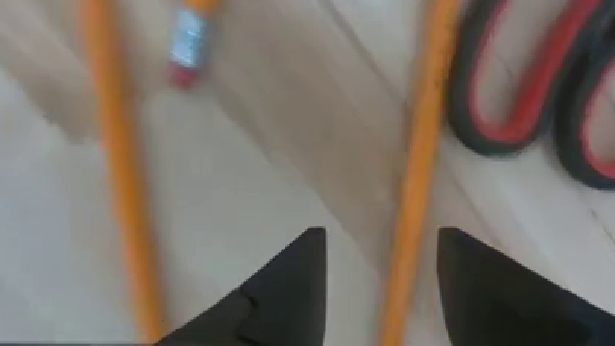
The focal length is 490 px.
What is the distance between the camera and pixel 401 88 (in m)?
0.138

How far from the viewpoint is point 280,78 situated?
13.6cm

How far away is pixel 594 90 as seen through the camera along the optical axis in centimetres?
13.3

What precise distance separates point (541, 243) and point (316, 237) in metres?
0.087

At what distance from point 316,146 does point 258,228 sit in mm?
29

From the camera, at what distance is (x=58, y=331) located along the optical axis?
15.0cm

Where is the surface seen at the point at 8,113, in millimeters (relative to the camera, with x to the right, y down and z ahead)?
(-79, -16, 135)

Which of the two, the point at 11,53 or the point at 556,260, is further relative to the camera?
the point at 556,260

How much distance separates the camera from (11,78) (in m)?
0.133

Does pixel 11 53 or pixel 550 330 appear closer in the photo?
pixel 550 330

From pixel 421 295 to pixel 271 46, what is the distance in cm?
8.7

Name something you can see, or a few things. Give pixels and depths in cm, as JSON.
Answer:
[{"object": "red-handled scissors", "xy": [592, 52], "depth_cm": 13.1}]

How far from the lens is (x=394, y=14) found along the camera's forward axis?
13.3 centimetres

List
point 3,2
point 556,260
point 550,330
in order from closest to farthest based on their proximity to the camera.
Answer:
1. point 550,330
2. point 3,2
3. point 556,260

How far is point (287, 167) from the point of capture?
0.464 ft

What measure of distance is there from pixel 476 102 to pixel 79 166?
112 mm

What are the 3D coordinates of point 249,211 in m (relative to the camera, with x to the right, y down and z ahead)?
(-0.016, 0.011, 0.144)

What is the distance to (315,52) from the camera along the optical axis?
13.4 cm
